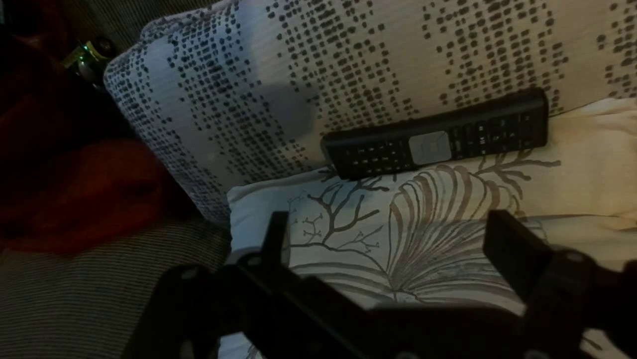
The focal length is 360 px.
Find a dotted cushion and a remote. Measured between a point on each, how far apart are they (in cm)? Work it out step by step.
Dotted cushion: pixel (338, 65), depth ≈ 32.0 cm
Remote: pixel (438, 135), depth ≈ 33.7 cm
Difference across the image ≈ 11.0 cm
Depth difference = 33.7 - 32.0 = 1.7 cm
Distance = √(difference across the image² + depth difference²) = √(11.0² + 1.7²) = 11.1 cm
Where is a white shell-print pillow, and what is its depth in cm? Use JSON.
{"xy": [338, 210], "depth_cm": 36.5}
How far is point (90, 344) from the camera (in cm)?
48.0
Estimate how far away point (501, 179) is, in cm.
32.4
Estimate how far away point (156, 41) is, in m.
0.38
